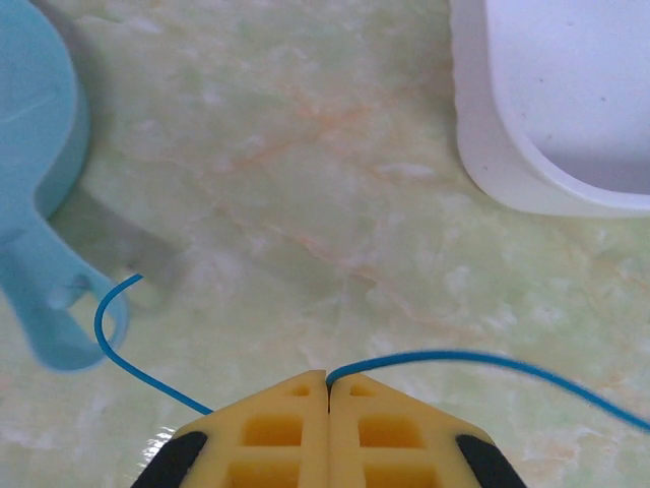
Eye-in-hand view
nearer item, the white tub at pixel [548, 102] vs the pale blue scoop at pixel [36, 203]: the pale blue scoop
